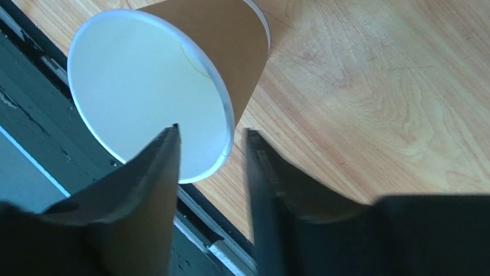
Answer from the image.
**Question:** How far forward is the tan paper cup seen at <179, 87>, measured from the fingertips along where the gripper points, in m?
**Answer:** ~0.052 m

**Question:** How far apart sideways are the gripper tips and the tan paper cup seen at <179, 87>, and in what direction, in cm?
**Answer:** 1.9 cm left

